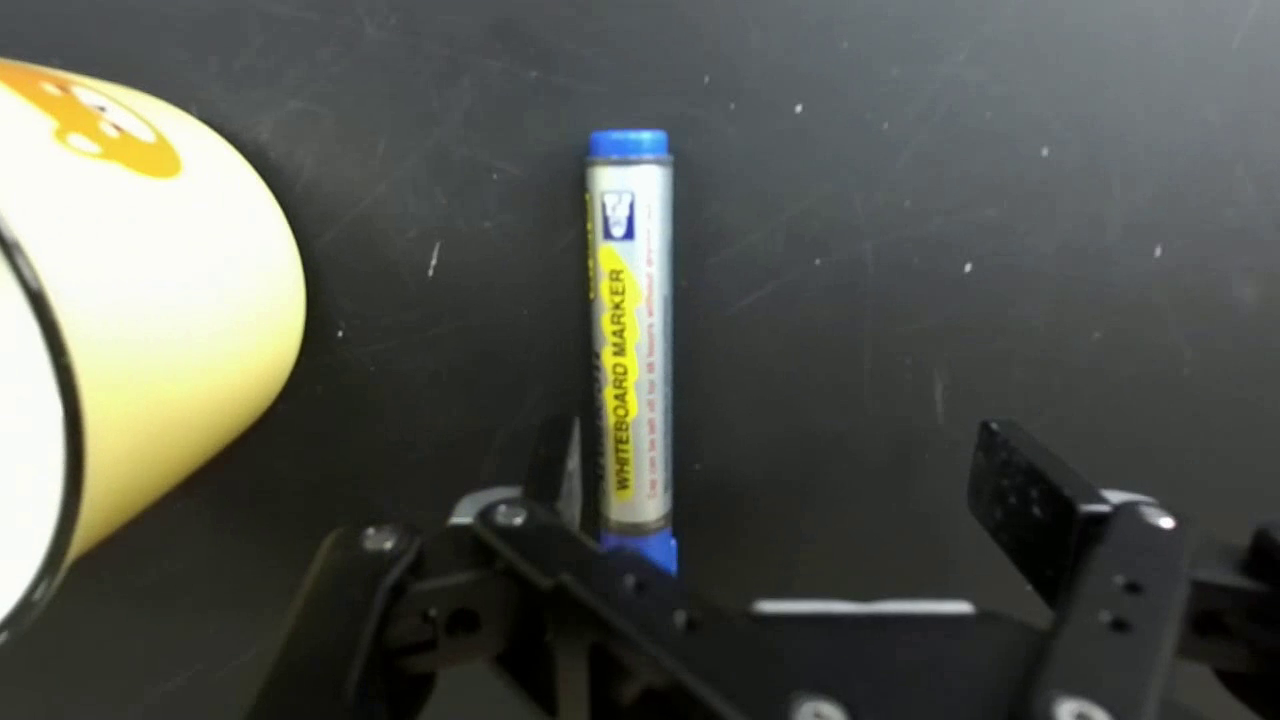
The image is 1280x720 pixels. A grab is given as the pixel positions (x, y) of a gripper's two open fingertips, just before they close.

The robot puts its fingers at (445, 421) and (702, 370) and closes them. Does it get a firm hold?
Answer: No

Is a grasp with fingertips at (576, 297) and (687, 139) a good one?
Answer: No

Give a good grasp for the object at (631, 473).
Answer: [[551, 357], [713, 351]]

